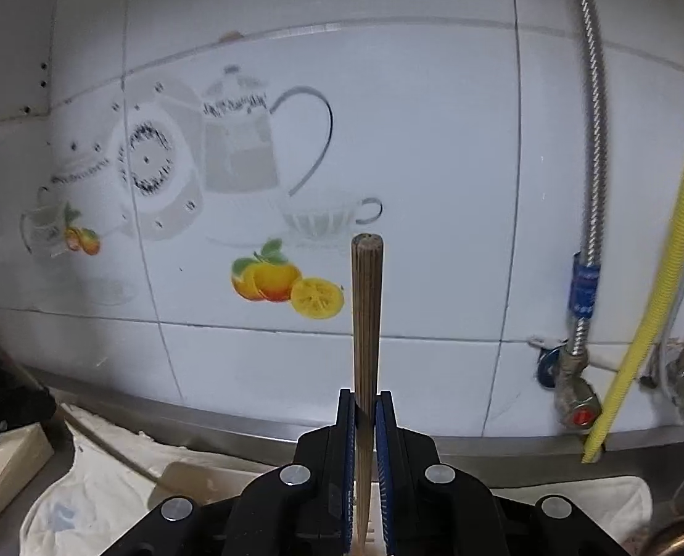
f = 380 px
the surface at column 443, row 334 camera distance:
30.5 cm
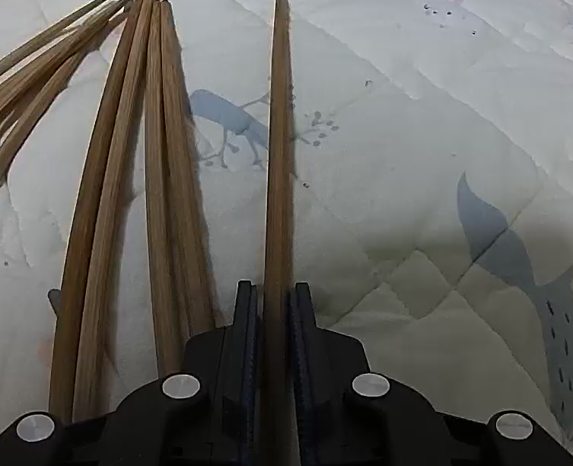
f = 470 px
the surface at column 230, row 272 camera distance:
13.8 cm
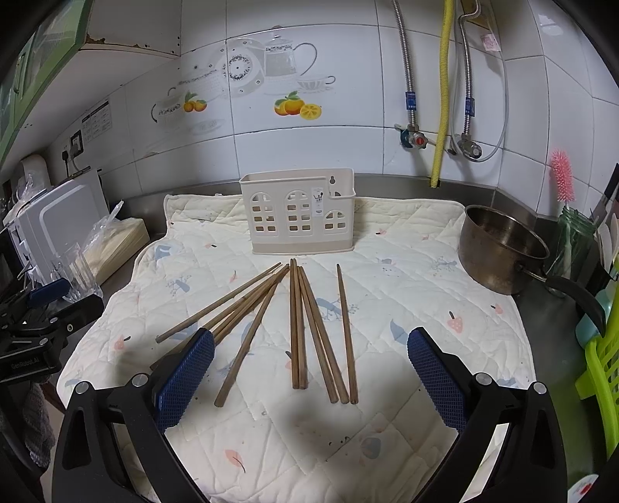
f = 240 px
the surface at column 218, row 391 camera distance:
21.7 cm
